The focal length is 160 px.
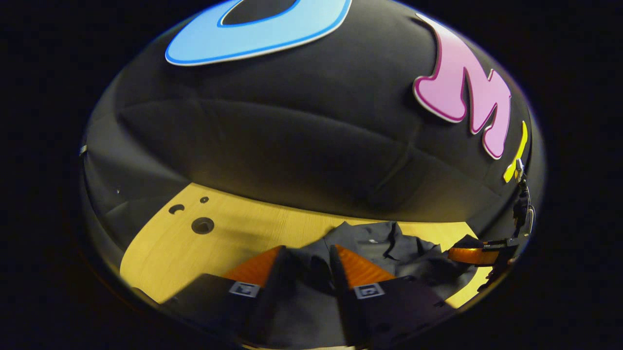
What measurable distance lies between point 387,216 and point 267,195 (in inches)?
11.86

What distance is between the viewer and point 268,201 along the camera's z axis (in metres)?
0.35

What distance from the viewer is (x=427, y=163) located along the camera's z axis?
218mm

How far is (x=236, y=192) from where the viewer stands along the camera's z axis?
340mm

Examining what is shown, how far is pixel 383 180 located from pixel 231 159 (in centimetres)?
27.4

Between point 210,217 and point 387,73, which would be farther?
point 210,217

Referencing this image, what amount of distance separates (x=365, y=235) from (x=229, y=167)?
1.102 ft

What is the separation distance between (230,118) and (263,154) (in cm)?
8.4

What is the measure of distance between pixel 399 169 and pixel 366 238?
7.71 inches

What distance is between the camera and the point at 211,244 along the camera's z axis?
0.24m

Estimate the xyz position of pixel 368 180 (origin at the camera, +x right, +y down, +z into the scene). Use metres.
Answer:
(0.102, 0.001, 0.261)

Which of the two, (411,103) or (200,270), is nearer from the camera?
(411,103)

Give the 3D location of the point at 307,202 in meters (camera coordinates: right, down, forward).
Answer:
(-0.007, 0.058, 0.335)

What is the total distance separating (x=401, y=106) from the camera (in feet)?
0.50

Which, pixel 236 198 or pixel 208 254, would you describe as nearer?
pixel 208 254

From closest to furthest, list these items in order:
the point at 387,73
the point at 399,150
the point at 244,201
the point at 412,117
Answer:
the point at 387,73, the point at 412,117, the point at 399,150, the point at 244,201

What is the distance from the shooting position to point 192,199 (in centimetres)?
32.1

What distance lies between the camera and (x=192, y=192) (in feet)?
1.12

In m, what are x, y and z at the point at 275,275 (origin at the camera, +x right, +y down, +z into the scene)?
(-0.024, 0.074, 0.085)

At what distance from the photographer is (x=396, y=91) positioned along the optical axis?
13.8 centimetres

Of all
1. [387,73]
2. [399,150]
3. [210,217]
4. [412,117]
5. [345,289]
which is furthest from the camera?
[210,217]

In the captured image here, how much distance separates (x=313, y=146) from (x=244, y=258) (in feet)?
0.83

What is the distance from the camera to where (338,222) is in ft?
1.18
